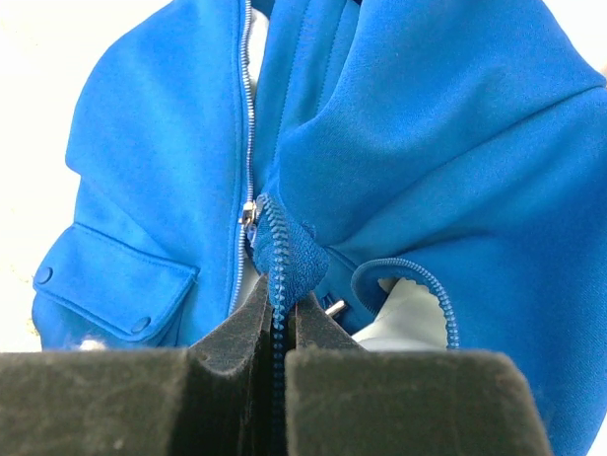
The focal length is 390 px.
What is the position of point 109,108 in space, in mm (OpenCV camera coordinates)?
(-153, -95, 304)

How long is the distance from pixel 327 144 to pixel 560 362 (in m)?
0.167

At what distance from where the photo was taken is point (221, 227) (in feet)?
0.939

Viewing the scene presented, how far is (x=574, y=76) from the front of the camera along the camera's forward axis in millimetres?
192

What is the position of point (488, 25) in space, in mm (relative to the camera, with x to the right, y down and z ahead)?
(93, -102, 194)

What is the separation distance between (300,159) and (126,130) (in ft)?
0.527

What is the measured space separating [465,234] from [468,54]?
0.098 meters

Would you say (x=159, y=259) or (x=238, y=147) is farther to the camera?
(x=159, y=259)

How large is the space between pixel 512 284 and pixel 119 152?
0.950 ft

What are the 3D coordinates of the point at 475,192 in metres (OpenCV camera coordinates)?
(0.096, -0.020, 0.215)

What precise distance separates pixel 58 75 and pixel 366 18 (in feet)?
1.429

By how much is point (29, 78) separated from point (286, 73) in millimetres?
400

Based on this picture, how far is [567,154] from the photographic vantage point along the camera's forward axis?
201 mm

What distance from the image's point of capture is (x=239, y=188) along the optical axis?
28.3 centimetres

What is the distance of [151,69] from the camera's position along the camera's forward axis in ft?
0.980

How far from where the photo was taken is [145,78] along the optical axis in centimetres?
29.9

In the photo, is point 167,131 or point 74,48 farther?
point 74,48

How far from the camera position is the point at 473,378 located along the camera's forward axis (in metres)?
0.031

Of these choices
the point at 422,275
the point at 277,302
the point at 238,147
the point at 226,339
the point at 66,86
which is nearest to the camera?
the point at 226,339

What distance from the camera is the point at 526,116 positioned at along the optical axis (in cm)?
20.0

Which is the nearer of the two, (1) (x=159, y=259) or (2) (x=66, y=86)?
(1) (x=159, y=259)

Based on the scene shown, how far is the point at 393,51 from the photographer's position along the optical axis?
0.190 m

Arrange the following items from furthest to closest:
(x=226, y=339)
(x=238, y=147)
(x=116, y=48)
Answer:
(x=116, y=48)
(x=238, y=147)
(x=226, y=339)
